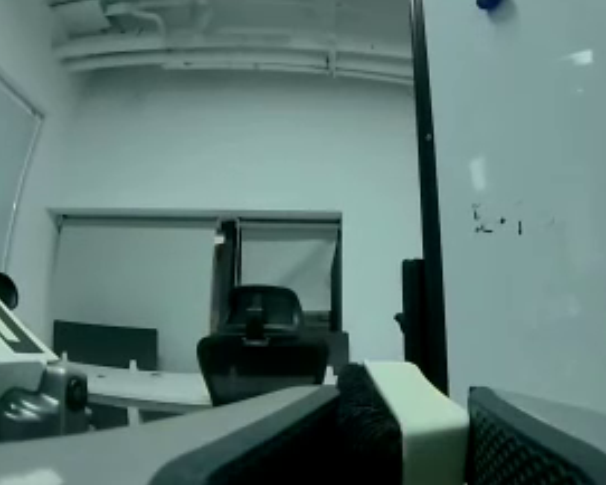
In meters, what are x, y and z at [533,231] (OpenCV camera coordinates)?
(0.154, -0.007, 0.193)

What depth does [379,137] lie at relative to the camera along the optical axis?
2384mm

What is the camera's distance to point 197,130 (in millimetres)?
2524

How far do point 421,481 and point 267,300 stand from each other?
4.277 feet

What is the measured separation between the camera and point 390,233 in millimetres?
2254

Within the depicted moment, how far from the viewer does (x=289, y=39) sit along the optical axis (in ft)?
7.22

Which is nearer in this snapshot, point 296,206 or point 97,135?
point 296,206

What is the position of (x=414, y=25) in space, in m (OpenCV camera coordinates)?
(0.118, -0.258, 0.340)

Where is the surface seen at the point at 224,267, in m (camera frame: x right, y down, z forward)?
(-0.551, 0.171, 2.451)

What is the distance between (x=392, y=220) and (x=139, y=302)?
6.009 feet

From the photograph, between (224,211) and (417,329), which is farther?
(224,211)

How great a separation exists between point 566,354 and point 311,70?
98.59 inches

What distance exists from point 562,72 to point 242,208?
2295 mm

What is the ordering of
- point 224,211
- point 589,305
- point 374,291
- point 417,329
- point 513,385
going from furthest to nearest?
point 224,211 > point 374,291 > point 417,329 > point 513,385 > point 589,305

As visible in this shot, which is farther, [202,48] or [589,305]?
[202,48]

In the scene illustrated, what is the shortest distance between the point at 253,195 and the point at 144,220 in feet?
2.69

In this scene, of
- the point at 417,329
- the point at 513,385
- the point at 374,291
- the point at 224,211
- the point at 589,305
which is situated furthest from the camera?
the point at 224,211

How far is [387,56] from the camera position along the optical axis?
2.09 meters

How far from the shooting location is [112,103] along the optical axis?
103.92 inches

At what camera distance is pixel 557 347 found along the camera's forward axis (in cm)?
16.7

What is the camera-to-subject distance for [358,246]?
2265mm

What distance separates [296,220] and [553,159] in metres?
2.24

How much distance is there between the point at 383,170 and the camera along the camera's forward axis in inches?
91.99
